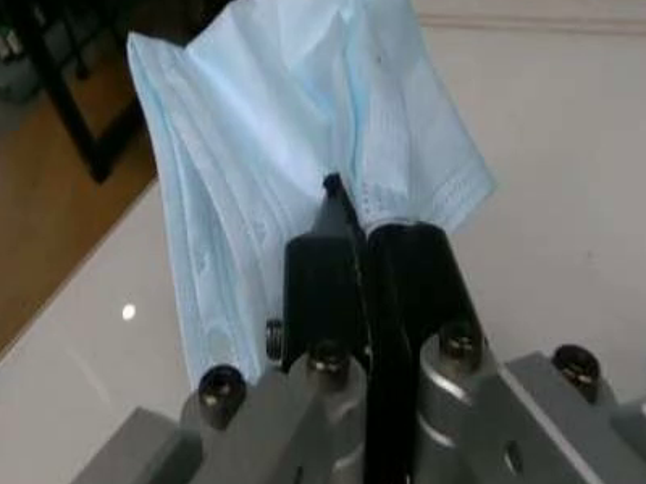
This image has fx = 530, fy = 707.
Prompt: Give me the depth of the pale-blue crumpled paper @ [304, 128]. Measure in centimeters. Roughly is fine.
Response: 15 centimetres

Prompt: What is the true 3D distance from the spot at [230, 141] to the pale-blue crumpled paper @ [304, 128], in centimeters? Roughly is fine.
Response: 2 centimetres

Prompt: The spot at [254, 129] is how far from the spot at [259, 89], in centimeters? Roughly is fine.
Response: 1 centimetre

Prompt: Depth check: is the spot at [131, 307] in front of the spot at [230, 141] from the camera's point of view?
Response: no

